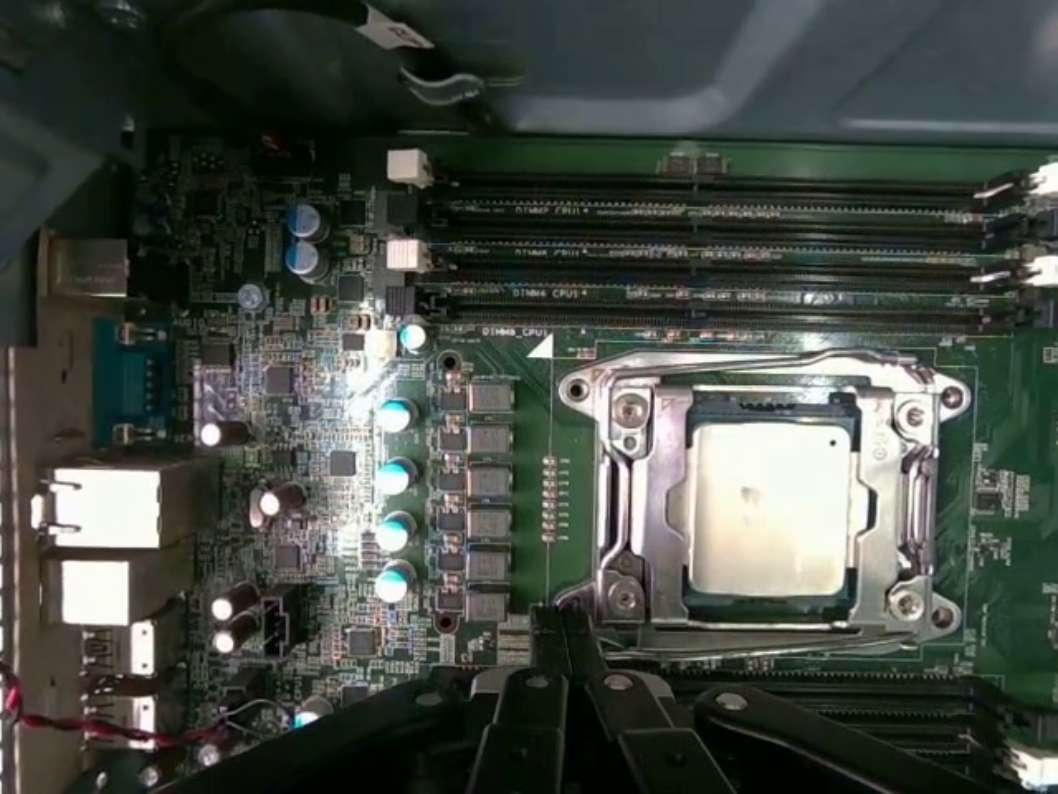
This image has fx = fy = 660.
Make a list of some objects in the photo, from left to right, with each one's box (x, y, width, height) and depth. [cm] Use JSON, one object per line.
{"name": "blue serial port", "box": [93, 319, 82, 128], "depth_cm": 15.9}
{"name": "green motherboard", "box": [121, 134, 937, 587], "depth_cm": 16.5}
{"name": "blue silver capacitor", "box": [284, 242, 45, 41], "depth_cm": 15.6}
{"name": "blue silver capacitor", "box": [286, 203, 43, 40], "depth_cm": 15.5}
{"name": "blue silver capacitor", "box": [374, 559, 41, 45], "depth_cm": 15.8}
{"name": "blue silver capacitor", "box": [375, 399, 42, 34], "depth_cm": 15.7}
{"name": "blue silver capacitor", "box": [375, 457, 43, 41], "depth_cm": 15.7}
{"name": "black RAM slot", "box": [423, 260, 580, 34], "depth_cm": 16.0}
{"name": "black RAM slot", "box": [428, 223, 557, 33], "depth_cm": 16.0}
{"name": "black RAM slot", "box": [431, 217, 551, 34], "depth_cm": 16.1}
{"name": "black RAM slot", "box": [431, 301, 582, 33], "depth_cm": 16.2}
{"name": "black RAM slot", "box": [431, 240, 576, 38], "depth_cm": 16.2}
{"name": "black RAM slot", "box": [433, 198, 551, 39], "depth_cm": 15.9}
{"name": "metal CPU socket bracket", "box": [557, 349, 413, 309], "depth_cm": 15.7}

